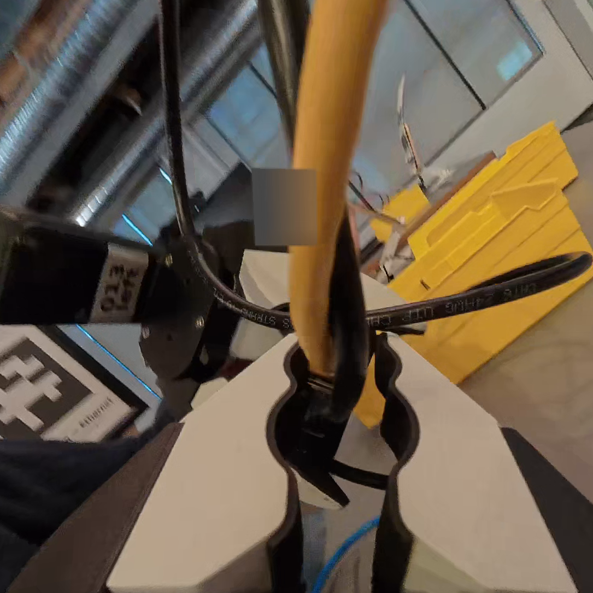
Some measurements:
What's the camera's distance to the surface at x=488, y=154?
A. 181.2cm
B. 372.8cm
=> A. 181.2cm
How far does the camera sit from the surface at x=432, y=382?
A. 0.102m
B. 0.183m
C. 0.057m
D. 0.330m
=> A. 0.102m
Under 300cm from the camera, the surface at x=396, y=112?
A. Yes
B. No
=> B. No
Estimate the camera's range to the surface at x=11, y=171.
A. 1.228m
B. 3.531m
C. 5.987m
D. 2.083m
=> B. 3.531m
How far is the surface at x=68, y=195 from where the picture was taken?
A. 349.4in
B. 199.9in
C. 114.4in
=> B. 199.9in
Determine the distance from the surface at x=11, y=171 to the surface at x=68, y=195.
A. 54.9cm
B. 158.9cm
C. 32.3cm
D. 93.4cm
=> B. 158.9cm
